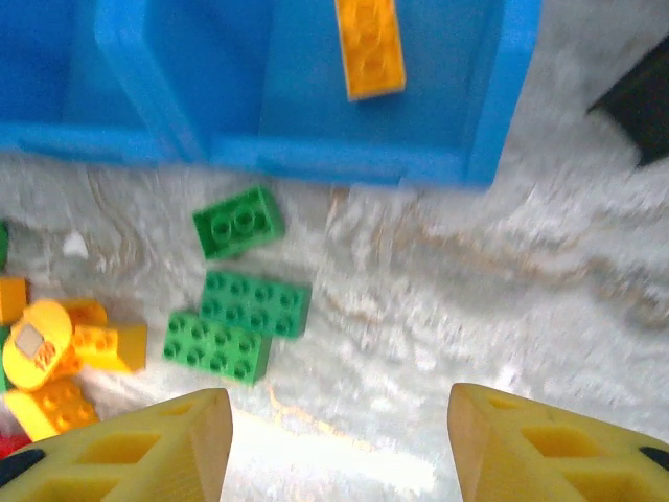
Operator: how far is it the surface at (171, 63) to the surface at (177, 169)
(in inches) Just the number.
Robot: 4.4
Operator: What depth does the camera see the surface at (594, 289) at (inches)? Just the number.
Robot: 8.7
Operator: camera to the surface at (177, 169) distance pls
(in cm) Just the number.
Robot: 27.7
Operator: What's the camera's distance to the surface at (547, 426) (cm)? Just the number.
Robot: 7.0
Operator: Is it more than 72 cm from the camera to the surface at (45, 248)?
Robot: No
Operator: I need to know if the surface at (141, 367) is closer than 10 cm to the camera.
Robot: No
